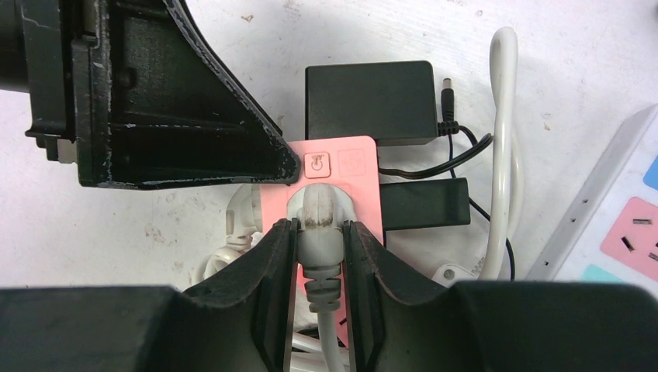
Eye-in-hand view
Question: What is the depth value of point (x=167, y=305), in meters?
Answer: 0.036 m.

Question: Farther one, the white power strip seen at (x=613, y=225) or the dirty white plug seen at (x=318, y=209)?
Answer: The white power strip.

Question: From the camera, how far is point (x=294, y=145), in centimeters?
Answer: 16.6 cm.

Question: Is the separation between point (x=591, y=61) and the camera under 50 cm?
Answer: Yes.

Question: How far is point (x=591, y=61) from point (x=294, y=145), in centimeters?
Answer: 20.1 cm.

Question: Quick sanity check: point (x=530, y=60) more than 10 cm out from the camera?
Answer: Yes.

